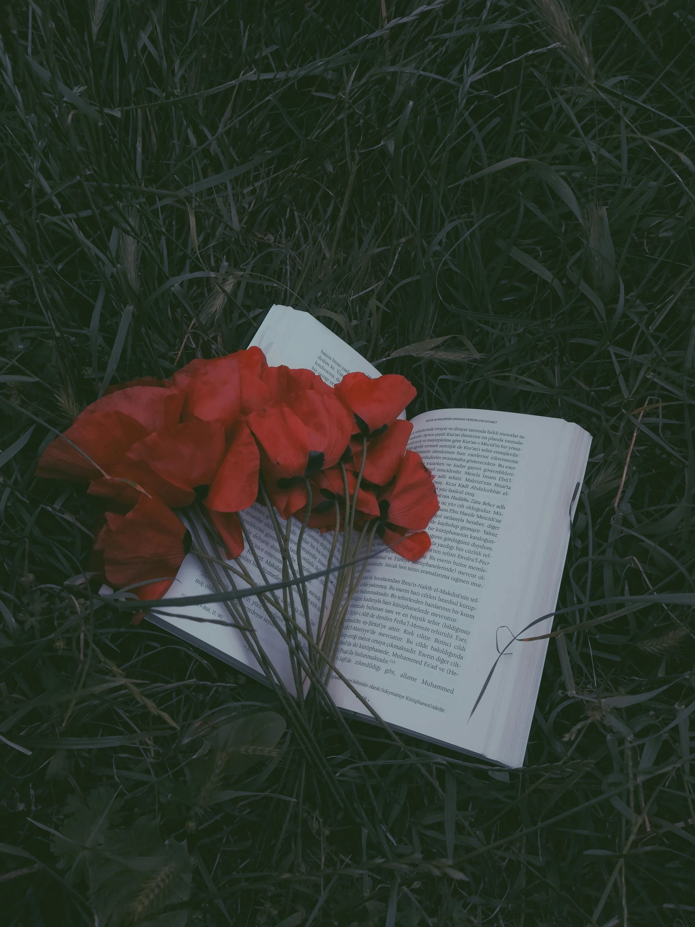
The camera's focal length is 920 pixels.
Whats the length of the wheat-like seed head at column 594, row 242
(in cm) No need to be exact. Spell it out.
Six centimetres

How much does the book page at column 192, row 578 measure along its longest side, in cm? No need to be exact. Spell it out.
Twenty-one centimetres

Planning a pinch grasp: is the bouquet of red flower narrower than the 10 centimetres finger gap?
No

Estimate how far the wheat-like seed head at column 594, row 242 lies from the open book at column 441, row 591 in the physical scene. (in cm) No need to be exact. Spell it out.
Twenty-five centimetres

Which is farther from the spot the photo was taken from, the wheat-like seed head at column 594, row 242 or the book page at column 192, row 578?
The wheat-like seed head

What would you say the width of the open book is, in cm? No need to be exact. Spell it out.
Twenty-three centimetres

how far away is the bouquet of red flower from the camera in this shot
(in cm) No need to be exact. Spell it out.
Forty-eight centimetres

